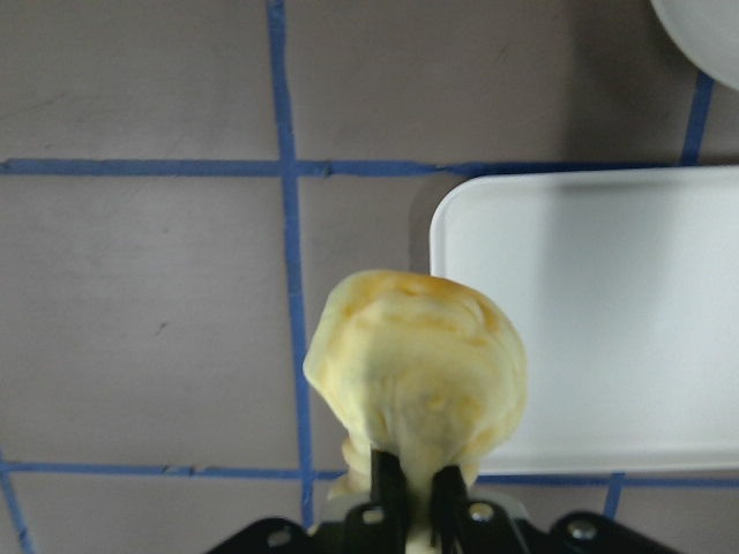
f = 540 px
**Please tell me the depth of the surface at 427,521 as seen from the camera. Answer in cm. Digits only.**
13.8

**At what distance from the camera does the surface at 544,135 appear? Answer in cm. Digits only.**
31.3

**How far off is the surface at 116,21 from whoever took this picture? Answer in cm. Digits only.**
29.7

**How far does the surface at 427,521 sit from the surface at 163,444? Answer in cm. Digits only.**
32.8

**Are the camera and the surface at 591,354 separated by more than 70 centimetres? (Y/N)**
N

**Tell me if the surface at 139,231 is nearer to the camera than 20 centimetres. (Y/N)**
N

